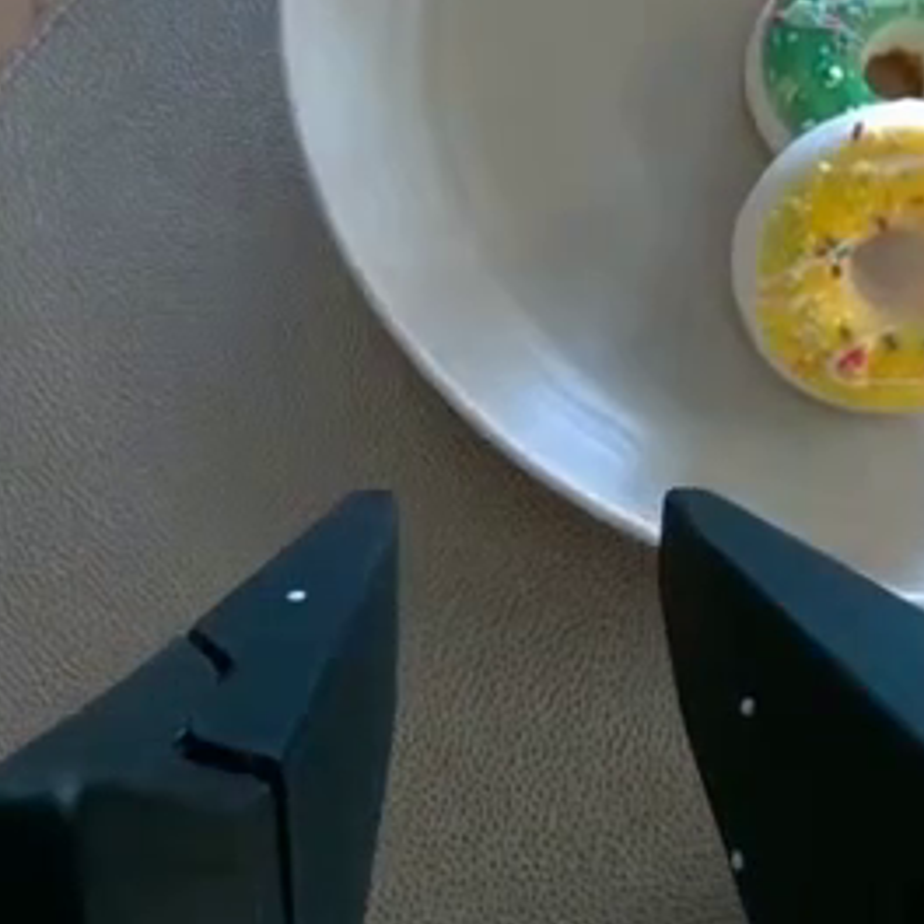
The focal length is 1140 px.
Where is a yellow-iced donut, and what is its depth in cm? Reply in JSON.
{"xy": [897, 246], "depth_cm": 16.6}
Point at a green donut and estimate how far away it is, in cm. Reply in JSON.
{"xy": [890, 22], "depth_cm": 18.9}
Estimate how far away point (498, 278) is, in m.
0.190
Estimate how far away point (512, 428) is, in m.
0.162
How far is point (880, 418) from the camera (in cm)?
18.1
